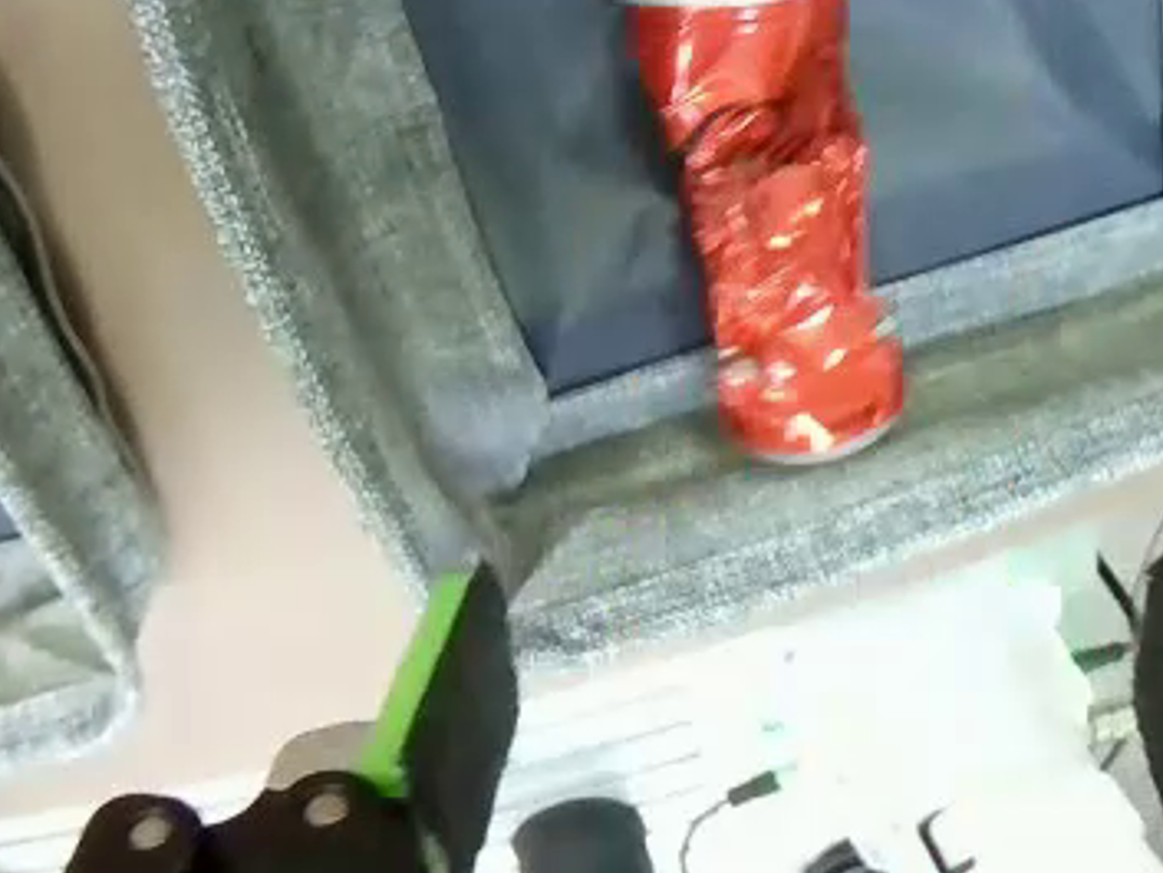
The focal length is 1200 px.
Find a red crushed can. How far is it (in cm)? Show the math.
Location: (762, 209)
Edges: (689, 223), (865, 180)
Size in pixels = √((865 − 689)² + (223 − 180)²) = 181 px
Actual size ≈ 4.2 cm
Distance = focal length × actual size / size in pixels = 1200 × 4.2 / 181 = 27.8 cm
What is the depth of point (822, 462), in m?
0.311
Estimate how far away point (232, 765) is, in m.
0.377
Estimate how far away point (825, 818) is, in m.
0.699
